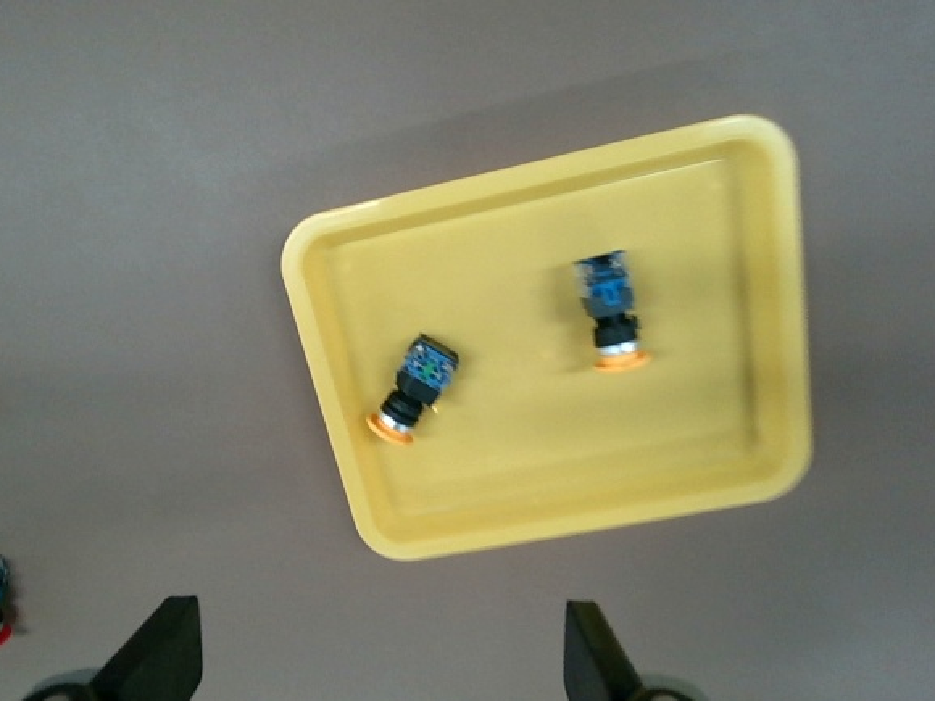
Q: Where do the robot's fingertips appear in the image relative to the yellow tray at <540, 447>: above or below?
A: below
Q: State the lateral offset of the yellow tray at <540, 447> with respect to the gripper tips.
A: 9.7 cm right
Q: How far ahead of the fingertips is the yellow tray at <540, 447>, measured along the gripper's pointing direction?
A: 31.1 cm
